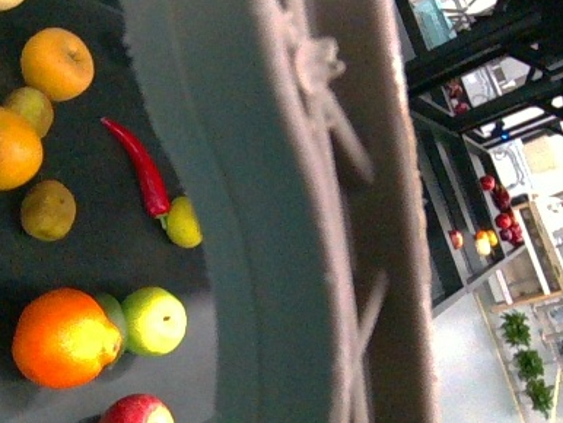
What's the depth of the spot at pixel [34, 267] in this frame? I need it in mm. 584 mm from the camera.
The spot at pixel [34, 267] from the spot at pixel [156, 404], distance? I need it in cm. My estimate is 19.1 cm.
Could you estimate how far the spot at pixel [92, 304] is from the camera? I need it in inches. Somewhere near 21.0 in.
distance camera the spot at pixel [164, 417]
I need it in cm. That's 57.7 cm.
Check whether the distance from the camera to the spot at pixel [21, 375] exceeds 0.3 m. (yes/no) yes
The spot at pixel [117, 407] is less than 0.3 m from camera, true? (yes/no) no
